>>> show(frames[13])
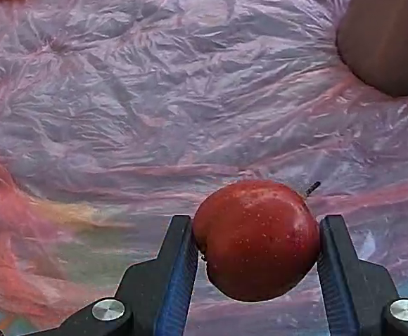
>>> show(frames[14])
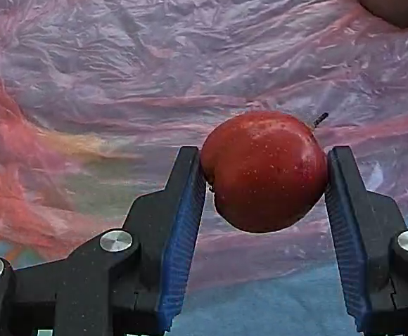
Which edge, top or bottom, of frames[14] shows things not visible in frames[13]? bottom
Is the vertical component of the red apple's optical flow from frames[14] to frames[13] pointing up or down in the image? down
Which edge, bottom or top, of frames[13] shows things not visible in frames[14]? top
